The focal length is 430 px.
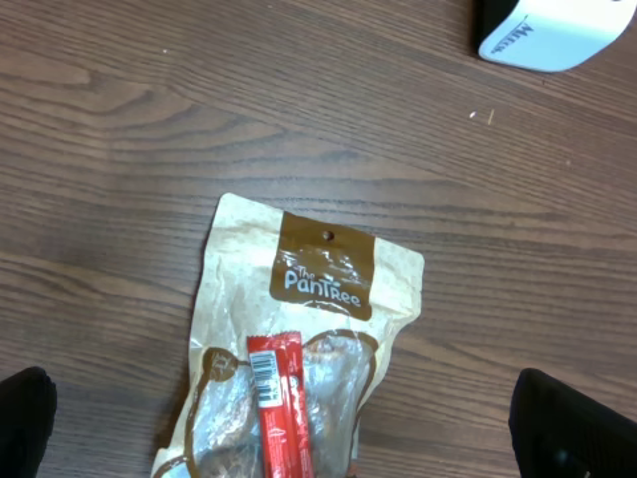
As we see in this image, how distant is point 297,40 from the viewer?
307 mm

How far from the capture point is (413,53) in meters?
0.34

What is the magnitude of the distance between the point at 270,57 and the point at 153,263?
0.534 feet

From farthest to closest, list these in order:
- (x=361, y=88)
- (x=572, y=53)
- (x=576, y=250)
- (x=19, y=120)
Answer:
(x=576, y=250) → (x=572, y=53) → (x=361, y=88) → (x=19, y=120)

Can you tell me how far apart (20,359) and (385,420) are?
24.6cm

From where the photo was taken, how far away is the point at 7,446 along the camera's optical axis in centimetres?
7.2

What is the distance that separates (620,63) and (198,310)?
41.4 centimetres

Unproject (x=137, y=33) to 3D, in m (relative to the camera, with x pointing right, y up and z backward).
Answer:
(-0.119, 0.135, -0.272)

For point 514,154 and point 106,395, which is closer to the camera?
point 106,395

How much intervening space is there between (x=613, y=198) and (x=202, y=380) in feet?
1.21

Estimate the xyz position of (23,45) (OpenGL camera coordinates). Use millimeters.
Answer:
(-183, 120, -250)

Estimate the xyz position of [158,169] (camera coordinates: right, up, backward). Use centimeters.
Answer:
(-10.5, 4.5, -27.3)

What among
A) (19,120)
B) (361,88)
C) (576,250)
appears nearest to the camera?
(19,120)

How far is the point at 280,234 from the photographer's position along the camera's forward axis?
291 millimetres

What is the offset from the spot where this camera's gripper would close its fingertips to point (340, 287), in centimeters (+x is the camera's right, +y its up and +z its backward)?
(2.4, 0.2, -19.3)

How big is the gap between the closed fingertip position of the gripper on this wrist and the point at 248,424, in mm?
184

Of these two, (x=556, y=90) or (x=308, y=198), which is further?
(x=556, y=90)

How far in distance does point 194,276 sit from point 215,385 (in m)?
0.07

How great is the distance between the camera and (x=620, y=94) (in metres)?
0.40

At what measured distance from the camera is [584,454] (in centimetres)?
6.6

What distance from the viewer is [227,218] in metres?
0.28

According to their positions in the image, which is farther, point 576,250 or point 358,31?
point 576,250

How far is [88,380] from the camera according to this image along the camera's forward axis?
254mm

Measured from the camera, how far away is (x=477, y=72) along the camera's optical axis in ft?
1.16

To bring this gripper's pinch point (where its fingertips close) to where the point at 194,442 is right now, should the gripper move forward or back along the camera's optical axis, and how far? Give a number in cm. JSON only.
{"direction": "forward", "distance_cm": 15.7}

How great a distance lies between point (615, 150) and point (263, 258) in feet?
1.06

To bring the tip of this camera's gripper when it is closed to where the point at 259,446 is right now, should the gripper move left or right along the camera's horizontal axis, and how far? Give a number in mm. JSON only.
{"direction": "left", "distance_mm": 26}
